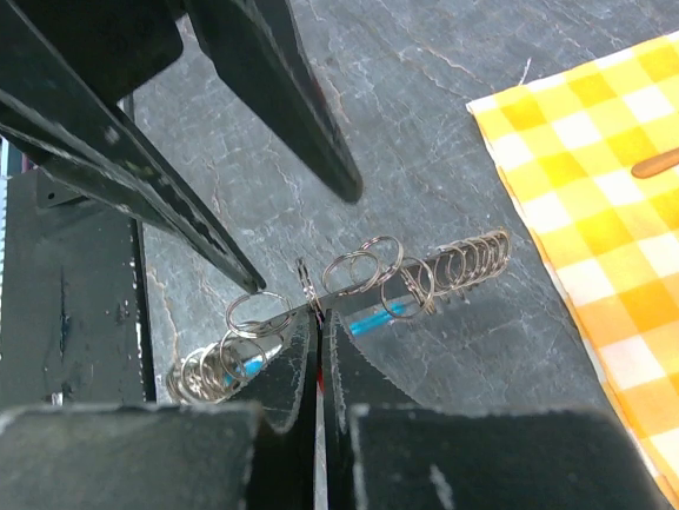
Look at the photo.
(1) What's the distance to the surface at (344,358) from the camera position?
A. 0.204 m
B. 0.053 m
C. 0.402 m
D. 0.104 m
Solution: D
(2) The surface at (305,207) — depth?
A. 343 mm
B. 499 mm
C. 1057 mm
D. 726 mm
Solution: A
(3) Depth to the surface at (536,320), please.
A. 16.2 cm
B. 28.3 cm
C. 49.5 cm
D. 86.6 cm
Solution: B
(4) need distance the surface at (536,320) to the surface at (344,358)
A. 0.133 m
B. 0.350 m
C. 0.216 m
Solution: C
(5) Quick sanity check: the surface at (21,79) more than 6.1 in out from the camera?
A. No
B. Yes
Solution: A
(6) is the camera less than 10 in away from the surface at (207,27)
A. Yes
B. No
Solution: A
